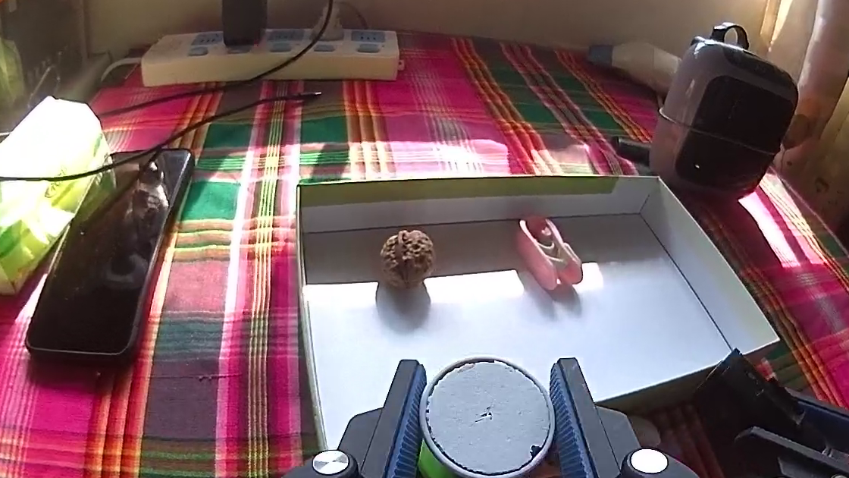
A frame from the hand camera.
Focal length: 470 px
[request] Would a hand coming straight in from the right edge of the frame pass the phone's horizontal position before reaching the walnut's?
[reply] no
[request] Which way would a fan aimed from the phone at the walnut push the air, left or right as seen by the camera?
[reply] right
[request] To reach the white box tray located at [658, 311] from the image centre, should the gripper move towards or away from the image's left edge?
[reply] away from
